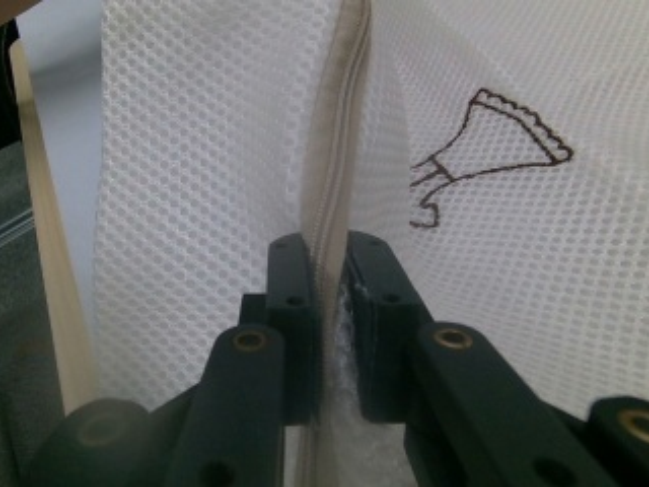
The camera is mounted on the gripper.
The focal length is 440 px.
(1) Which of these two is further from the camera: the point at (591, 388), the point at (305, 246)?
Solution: the point at (591, 388)
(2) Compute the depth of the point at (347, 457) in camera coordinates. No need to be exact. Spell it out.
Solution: nine centimetres
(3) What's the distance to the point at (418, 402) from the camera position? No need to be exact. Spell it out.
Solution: seven centimetres
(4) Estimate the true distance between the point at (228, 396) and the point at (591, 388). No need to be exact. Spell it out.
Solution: twelve centimetres
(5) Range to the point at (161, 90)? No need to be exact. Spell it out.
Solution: fourteen centimetres
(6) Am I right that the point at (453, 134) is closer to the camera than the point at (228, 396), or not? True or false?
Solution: false
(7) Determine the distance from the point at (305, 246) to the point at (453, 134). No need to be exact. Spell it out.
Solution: thirteen centimetres
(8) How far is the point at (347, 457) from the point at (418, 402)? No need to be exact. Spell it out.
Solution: three centimetres
